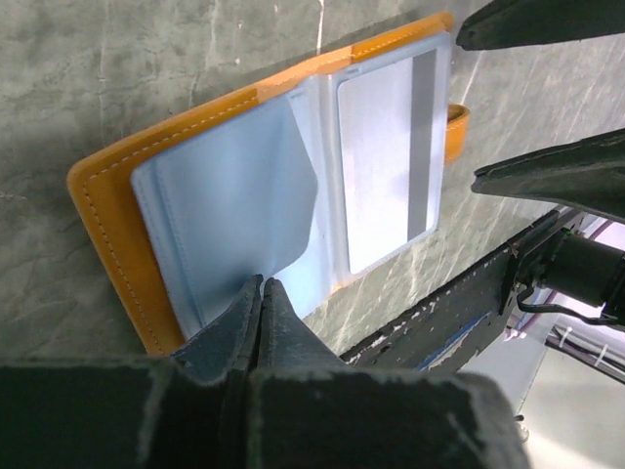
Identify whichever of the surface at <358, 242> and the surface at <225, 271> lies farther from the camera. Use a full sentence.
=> Out of the surface at <358, 242> and the surface at <225, 271>, the one further from the camera is the surface at <358, 242>.
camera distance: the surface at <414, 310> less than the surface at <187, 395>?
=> no
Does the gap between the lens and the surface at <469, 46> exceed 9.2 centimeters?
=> yes
